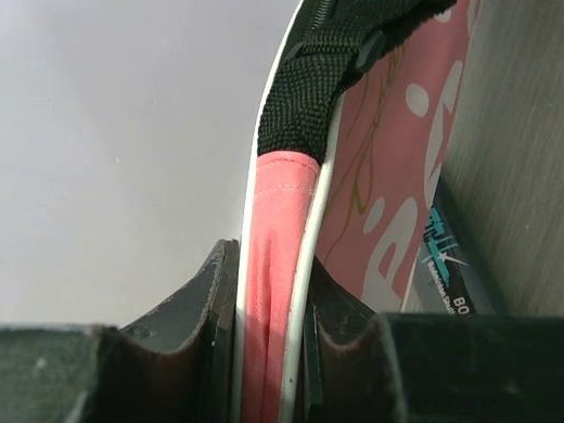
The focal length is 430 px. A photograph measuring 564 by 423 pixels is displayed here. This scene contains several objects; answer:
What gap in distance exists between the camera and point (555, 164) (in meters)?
0.350

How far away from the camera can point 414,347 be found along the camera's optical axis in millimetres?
37

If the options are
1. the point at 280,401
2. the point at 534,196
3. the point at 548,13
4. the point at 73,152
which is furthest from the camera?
the point at 73,152

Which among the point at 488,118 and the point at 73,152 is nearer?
the point at 488,118

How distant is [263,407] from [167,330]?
0.025 meters

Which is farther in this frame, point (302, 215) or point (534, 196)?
point (534, 196)

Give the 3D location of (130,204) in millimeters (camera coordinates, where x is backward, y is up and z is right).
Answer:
(-664, 11, -238)

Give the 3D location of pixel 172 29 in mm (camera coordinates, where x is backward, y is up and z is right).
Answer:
(-629, 273, -164)

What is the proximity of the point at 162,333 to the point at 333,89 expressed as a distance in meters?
0.063

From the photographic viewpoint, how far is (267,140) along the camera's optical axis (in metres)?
0.098

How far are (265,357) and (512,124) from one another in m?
0.386

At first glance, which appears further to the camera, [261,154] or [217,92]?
[217,92]

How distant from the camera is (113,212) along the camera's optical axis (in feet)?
2.149

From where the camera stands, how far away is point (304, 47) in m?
0.101

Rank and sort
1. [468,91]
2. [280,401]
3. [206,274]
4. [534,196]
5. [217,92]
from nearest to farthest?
[280,401] < [206,274] < [534,196] < [468,91] < [217,92]

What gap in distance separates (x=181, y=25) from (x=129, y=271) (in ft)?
1.299

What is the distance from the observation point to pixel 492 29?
426 mm

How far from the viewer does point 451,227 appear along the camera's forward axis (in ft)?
1.222

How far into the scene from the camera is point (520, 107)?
385 millimetres

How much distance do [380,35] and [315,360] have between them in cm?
7.7

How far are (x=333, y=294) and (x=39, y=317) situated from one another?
2.228 feet

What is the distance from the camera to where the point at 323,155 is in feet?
0.316

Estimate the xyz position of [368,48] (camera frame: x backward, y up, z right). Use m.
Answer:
(-0.100, 0.039, 0.020)
